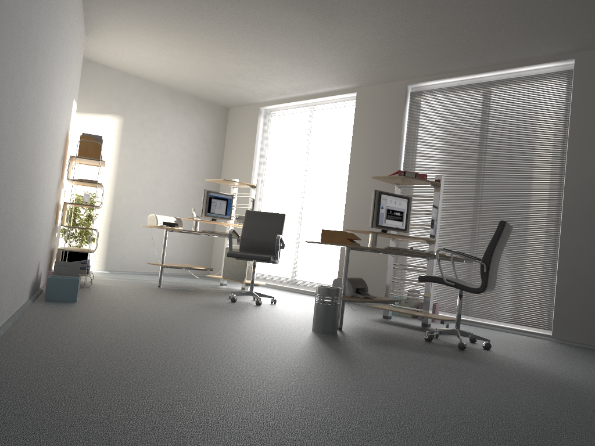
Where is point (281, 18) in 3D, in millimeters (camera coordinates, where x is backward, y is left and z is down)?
(-5301, 164, -2107)

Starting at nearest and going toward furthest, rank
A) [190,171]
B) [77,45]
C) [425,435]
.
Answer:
[425,435] < [77,45] < [190,171]

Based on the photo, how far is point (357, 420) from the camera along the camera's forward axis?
2.06 m

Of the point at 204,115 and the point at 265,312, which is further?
the point at 204,115

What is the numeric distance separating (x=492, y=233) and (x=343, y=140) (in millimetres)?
2581

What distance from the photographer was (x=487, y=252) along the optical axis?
4.07 m

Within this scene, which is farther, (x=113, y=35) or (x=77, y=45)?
(x=113, y=35)

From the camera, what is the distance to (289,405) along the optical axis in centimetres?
217

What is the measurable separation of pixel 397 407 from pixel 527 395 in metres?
0.93

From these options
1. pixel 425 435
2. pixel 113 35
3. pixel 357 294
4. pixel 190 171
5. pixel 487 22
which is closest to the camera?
pixel 425 435

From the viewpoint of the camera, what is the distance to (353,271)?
6.97 m

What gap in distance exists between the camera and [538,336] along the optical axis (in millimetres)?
5296

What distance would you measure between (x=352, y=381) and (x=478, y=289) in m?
1.83

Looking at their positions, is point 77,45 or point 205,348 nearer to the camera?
point 205,348

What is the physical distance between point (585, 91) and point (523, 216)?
4.63 ft

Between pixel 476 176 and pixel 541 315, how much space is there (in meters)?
1.70

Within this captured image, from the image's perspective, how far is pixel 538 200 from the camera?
5527 mm

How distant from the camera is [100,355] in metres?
2.66

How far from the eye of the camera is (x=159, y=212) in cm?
822

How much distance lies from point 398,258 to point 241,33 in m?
3.32

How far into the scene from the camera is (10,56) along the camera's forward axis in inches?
92.4

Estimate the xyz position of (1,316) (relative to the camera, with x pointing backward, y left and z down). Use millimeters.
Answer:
(-2951, 1695, 537)

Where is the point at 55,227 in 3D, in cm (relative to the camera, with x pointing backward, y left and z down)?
(-558, 262, 5)
